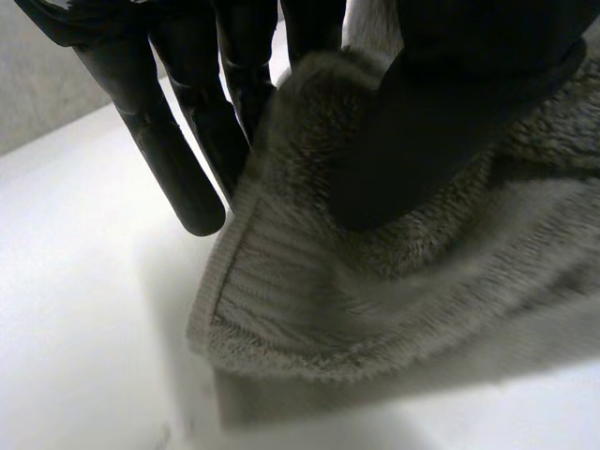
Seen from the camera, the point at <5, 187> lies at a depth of 42.0 cm.
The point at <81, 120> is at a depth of 54.6 cm.
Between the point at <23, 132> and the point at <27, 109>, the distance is 3.4 cm.
